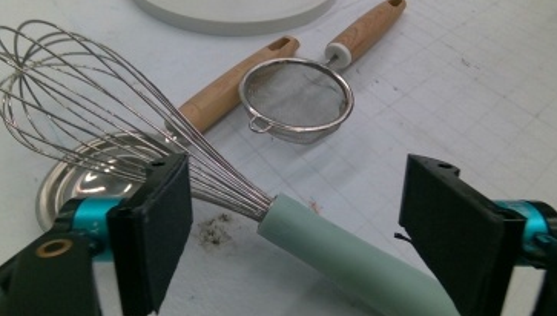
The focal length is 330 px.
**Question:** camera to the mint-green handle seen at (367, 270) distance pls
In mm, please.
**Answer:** Roughly 145 mm.

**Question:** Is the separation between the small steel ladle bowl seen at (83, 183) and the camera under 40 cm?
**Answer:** Yes.

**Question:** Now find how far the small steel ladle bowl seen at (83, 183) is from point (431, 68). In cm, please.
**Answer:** Roughly 25.8 cm.

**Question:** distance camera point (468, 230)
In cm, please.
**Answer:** Roughly 7.7 cm.

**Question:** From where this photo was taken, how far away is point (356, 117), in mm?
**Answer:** Roughly 230 mm.

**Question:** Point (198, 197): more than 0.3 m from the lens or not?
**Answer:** No.

